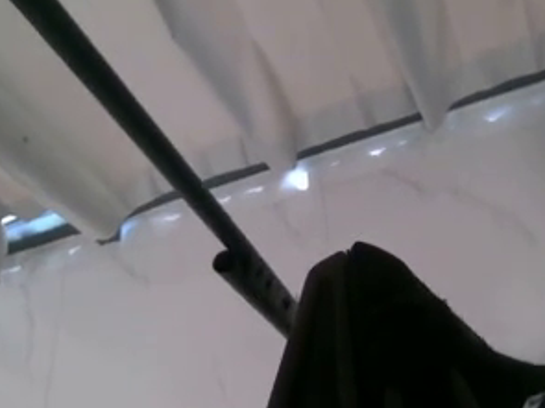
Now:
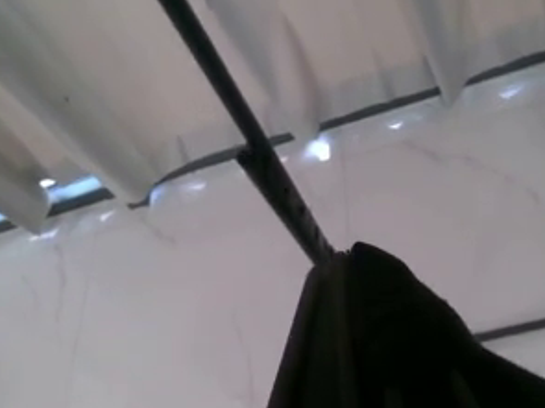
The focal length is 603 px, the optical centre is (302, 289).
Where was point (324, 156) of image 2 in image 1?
[302, 185]
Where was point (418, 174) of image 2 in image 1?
[403, 207]
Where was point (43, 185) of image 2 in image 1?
[4, 222]
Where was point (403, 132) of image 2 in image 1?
[385, 158]
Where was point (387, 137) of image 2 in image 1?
[367, 164]
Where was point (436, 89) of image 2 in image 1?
[418, 115]
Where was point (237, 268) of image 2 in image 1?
[215, 311]
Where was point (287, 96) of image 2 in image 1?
[261, 126]
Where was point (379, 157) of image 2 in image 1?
[361, 188]
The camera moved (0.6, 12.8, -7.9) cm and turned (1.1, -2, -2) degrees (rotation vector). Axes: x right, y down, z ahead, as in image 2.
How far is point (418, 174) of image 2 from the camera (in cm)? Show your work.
In image 1: (403, 207)
Lens distortion: small
Without the rotation = (403, 207) rotated by (-1.1, 2, 2) degrees = (427, 222)
Shift in y = 222 - 174 = 48 px
Pixels from centre = 222 - 289 = -67 px
Depth = (focal length * move down - pixels from centre * move ahead) / shift = (603 * 12.8 - (-67) * (-7.9)) / 48 = (7718.4 - 529.3) / 48 = 7189.1 / 48 = 149.8 cm
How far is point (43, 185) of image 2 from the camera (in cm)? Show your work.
In image 1: (4, 222)
Lens distortion: small
Without the rotation = (4, 222) rotated by (-1.1, 2, 2) degrees = (33, 225)
Shift in y = 225 - 185 = 40 px
Pixels from centre = 225 - 289 = -64 px
Depth = (focal length * move down - pixels from centre * move ahead) / shift = (603 * 12.8 - (-64) * (-7.9)) / 40 = (7718.4 - 505.6) / 40 = 7212.8 / 40 = 180.3 cm
